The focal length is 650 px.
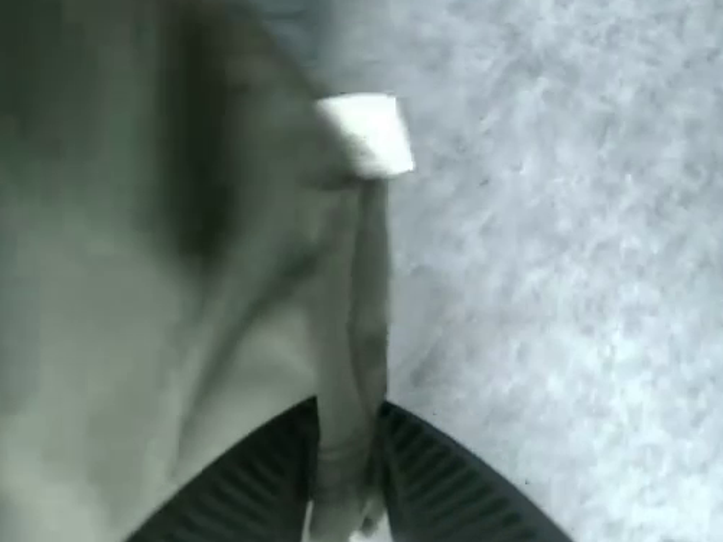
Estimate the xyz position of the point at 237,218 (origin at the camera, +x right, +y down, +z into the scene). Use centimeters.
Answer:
(-2.9, -1.2, 15.3)

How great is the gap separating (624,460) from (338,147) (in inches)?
4.98

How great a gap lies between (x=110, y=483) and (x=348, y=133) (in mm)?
120

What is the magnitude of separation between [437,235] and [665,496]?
0.365ft

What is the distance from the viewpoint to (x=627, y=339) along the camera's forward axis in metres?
0.175

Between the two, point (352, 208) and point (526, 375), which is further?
point (526, 375)

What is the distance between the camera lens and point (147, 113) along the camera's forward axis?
144 mm

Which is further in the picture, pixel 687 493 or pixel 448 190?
pixel 687 493

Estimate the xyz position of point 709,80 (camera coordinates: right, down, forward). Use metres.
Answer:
(0.079, -0.044, 0.148)

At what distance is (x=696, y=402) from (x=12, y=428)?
0.190m

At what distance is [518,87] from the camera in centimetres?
15.0

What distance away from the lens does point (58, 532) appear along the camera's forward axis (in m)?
0.191

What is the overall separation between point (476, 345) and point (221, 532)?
0.101m

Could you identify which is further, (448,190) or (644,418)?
(644,418)

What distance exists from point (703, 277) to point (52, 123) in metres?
0.161

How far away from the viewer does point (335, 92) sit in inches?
5.85

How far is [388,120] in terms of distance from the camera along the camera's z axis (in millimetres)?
152

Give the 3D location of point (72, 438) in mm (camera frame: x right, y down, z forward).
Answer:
(-79, 46, 179)

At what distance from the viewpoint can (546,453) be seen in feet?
0.623

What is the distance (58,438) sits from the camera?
0.179 m

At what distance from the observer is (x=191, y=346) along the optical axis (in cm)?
16.7
